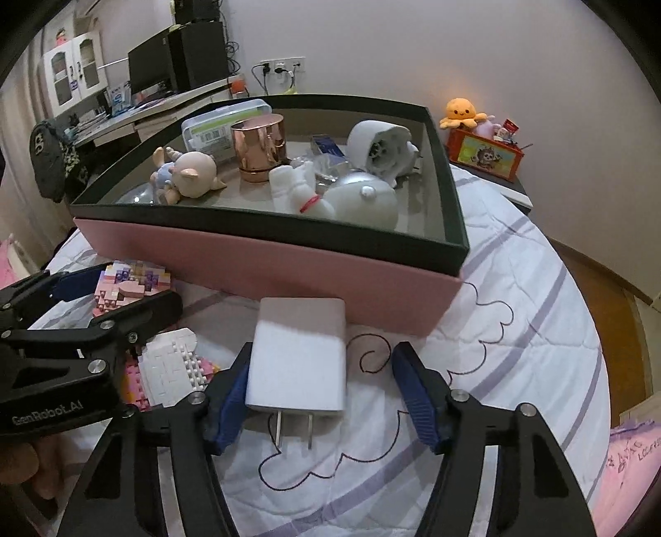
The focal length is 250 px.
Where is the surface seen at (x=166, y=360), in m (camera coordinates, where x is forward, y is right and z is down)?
(0.086, -0.065, 0.031)

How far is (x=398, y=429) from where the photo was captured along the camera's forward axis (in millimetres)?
93

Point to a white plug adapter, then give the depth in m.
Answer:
[300, 355], 0.097 m

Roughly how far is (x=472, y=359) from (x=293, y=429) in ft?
0.300

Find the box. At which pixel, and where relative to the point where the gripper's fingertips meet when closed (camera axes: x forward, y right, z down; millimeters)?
(448, 248), offset (-51, 41, -48)

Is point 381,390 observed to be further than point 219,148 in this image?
No

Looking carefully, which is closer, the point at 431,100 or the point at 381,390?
the point at 381,390

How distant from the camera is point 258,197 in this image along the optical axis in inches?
7.48

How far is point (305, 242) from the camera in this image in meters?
0.092

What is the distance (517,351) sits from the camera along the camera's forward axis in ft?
0.355

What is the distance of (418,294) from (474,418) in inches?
2.01

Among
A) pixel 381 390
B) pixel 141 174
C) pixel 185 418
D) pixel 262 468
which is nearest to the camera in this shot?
pixel 185 418

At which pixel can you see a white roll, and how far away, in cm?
(382, 147), 16.9 cm

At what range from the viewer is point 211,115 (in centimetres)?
18.7

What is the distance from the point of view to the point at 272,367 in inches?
3.71

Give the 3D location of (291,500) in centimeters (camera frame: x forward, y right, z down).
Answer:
(7.5, -1.4, 8.8)

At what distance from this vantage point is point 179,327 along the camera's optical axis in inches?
4.95

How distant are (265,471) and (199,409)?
4.4 cm

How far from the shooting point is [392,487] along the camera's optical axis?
0.077 m
